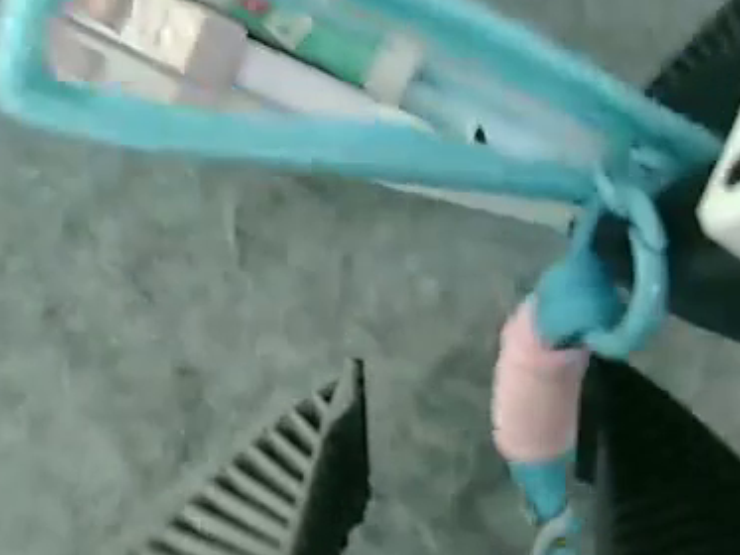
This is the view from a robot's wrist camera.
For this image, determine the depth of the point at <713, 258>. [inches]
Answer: ~4.3 inches
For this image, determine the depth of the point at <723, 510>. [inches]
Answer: ~3.6 inches
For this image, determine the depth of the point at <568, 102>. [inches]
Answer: ~4.6 inches
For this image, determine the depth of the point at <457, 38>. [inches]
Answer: ~4.3 inches
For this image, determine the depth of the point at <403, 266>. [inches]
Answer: ~9.4 inches
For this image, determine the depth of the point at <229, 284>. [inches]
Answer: ~9.7 inches
